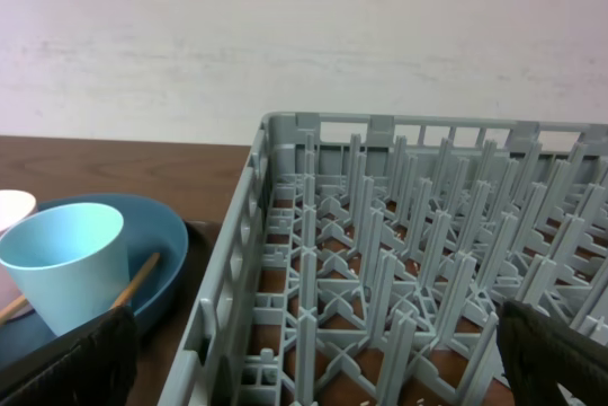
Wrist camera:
In the gripper's forward direction, the gap from the tips to the light-blue cup seen at [61, 253] measures 16.6cm.
Relative to the gripper, the light-blue cup seen at [61, 253] is on the left.
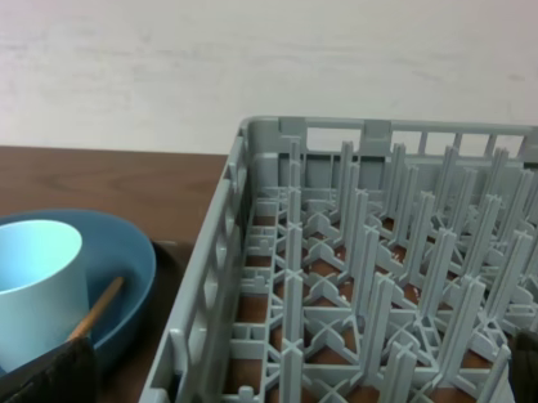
In the gripper's forward direction, the gap from the tips to the light-blue cup seen at [25, 264] measures 17.2cm.
Relative to the gripper, the light-blue cup seen at [25, 264] is on the left.
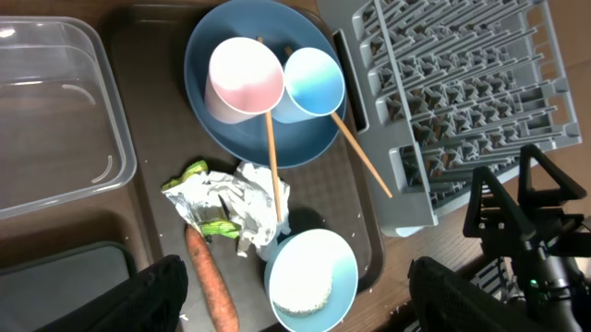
In the gripper's forward direction, the gap from the tips to the light-blue cup seen at [312, 98] measures 29.7cm.
Relative to the gripper, the light-blue cup seen at [312, 98] is on the right.
